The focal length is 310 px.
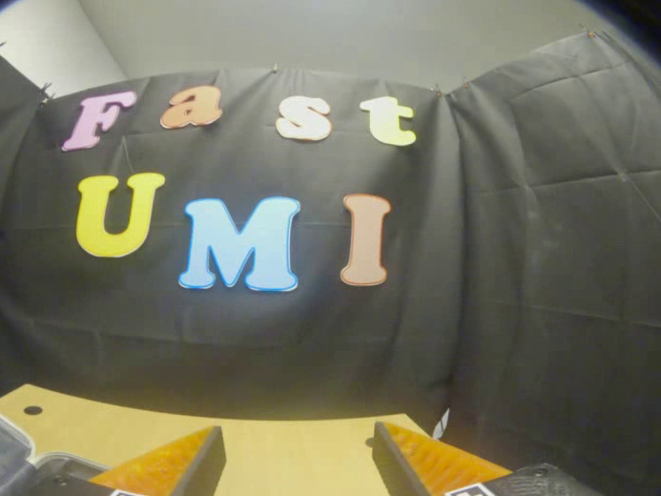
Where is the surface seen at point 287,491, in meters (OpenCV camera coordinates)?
(-0.063, 0.479, 0.366)

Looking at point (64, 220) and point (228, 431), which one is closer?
point (228, 431)

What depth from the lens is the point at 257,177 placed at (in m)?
0.89

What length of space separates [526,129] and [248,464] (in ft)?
4.29

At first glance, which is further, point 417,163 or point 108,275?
point 417,163

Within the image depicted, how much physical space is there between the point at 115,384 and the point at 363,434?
740 mm

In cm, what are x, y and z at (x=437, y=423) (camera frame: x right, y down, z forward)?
(37.7, 63.5, 81.0)

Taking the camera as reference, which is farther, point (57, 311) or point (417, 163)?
point (417, 163)

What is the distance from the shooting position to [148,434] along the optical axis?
0.46 meters

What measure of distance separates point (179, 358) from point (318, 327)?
40.9 cm

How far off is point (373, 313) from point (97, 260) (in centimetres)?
86.4

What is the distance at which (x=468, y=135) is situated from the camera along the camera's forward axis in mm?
1022

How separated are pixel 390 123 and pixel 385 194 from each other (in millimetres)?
350

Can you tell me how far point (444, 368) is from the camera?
2.781 feet

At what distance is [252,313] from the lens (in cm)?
79.2

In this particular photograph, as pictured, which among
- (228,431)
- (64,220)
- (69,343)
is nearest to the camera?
(228,431)

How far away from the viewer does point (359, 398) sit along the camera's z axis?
0.79 m

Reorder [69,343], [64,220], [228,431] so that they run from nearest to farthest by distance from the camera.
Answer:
[228,431], [69,343], [64,220]

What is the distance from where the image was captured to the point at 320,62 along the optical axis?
111.8 cm

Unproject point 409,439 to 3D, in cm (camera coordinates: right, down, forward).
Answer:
(4.0, 9.7, 11.1)

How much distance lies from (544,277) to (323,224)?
66.5 cm

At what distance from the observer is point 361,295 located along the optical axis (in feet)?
2.81

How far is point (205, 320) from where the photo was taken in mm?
765
